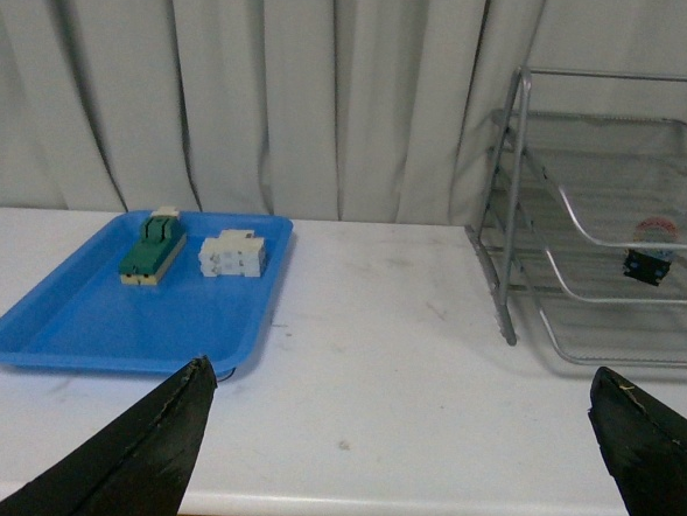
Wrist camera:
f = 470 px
Find which of the surface at (524, 410) and the surface at (469, 113) lies farther from the camera. Answer in a sentence.
The surface at (469, 113) is the more distant one.
Find which of the surface at (16, 418) and the surface at (100, 260) lies farther from the camera. Answer in a sentence.
The surface at (100, 260) is the more distant one.
Find which of the surface at (32, 426) and the surface at (121, 141) lies farther from the camera. Answer in a sentence.
The surface at (121, 141) is the more distant one.
Estimate depth: the surface at (97, 22). Tell me briefly.
Maybe 60.1 cm.
Could you work out the distance between the surface at (100, 260) and the surface at (121, 141)? Tell me briefly.
About 18.6 cm apart.
